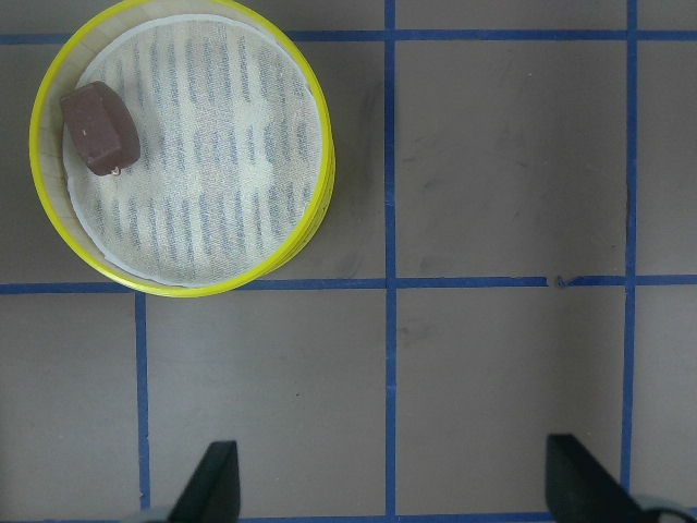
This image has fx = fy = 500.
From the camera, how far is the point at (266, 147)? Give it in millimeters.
about 408 mm
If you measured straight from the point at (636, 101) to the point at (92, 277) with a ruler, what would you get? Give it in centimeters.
about 55.7 cm
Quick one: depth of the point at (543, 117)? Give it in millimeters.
about 488 mm
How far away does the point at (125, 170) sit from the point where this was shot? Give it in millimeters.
about 406 mm
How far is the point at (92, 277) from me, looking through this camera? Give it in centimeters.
about 49.0 cm
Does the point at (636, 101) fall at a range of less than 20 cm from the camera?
no
